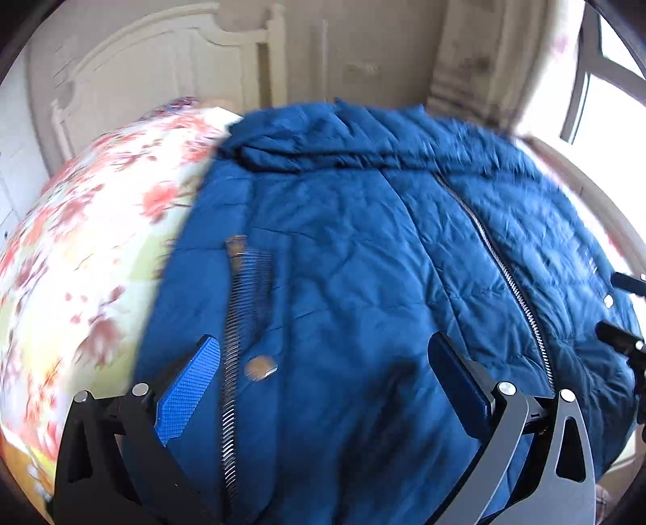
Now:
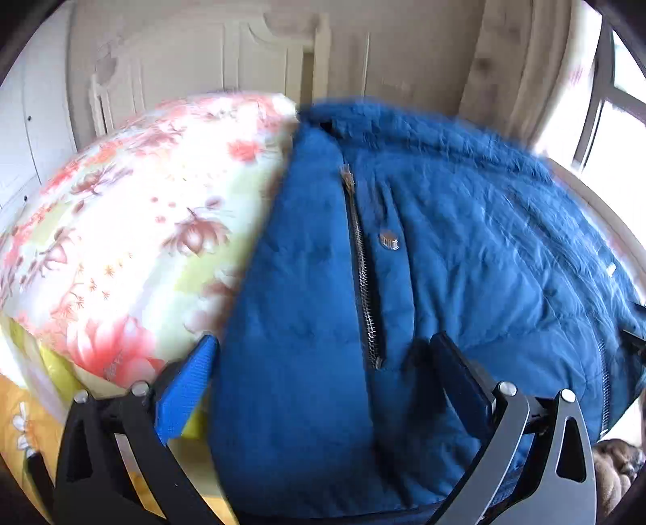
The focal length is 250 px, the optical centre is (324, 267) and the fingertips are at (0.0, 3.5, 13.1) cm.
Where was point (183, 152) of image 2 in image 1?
[91, 228]
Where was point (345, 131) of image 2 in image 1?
[260, 160]
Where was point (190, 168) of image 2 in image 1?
[98, 247]
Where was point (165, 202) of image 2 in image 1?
[78, 297]
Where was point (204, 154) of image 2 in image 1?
[113, 222]
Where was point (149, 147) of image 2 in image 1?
[63, 227]
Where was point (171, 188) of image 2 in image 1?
[81, 280]
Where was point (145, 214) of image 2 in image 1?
[62, 315]
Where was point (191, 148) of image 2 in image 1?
[101, 218]
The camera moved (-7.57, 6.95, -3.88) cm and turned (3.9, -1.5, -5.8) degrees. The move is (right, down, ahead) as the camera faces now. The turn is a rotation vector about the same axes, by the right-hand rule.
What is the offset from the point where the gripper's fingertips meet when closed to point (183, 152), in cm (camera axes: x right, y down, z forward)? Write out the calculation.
In image 1: (91, 228)
Lens distortion: too large to triangulate
Depth by eye ≈ 21.4 cm
Right of the camera ≈ -15.1 cm
Down from the camera ≈ -12.2 cm
From the fingertips = (right, down, depth) − fingertips = (-15.1, -12.2, 21.4) − (0.0, 3.5, 13.1) = (-15.1, -15.7, 8.3) cm
Would the fingertips close on that exact spot? no
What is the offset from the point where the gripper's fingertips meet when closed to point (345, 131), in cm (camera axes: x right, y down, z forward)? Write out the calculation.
In image 1: (260, 160)
Lens distortion: too large to triangulate
Depth by eye ≈ 29.1 cm
Right of the camera ≈ 2.8 cm
Down from the camera ≈ -17.7 cm
From the fingertips = (right, down, depth) − fingertips = (2.8, -17.7, 29.1) − (0.0, 3.5, 13.1) = (2.8, -21.2, 16.0) cm
Would the fingertips close on that exact spot? no
